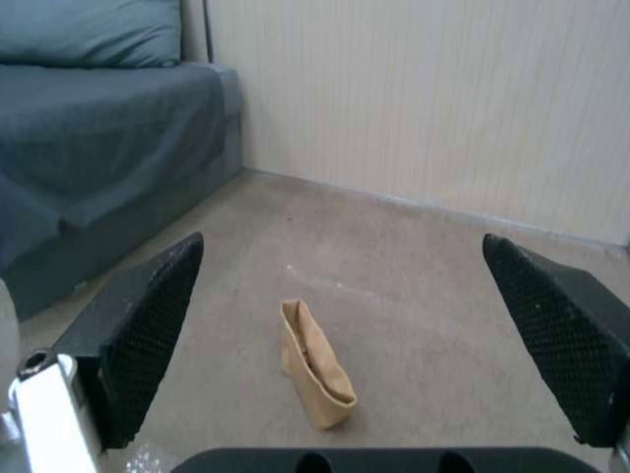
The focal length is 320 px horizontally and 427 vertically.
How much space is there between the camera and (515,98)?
2.887 feet

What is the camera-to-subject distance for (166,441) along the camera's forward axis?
1.608ft

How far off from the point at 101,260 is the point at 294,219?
524 millimetres

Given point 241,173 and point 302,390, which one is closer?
point 302,390

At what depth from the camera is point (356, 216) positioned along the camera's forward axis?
1038mm

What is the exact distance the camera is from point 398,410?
0.530 m

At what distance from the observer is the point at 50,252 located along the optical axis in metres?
0.652

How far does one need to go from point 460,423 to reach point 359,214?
60.8 centimetres

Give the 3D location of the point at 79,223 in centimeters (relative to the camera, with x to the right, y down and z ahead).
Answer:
(-48.5, -2.1, 65.0)

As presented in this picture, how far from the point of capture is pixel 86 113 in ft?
2.178

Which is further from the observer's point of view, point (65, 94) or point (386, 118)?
point (386, 118)

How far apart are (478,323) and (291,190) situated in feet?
2.323

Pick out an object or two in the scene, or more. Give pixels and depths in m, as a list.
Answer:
- tan paper bag (317, 364): 0.519 m

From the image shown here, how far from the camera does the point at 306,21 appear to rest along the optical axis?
3.343 feet

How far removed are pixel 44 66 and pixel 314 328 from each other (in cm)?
110.7

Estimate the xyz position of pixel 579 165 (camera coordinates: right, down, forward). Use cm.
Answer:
(73.5, -15.1, 88.1)

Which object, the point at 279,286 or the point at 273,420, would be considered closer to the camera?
the point at 273,420

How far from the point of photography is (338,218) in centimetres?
102.8
